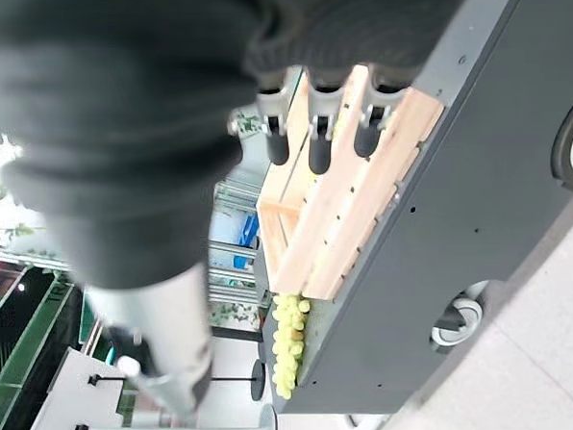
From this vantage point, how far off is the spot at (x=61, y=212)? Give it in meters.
about 0.07 meters
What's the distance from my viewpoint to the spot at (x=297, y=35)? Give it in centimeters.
about 7 centimeters
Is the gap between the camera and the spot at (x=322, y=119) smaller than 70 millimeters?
no
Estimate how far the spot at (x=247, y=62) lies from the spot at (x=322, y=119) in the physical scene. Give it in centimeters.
about 11 centimeters
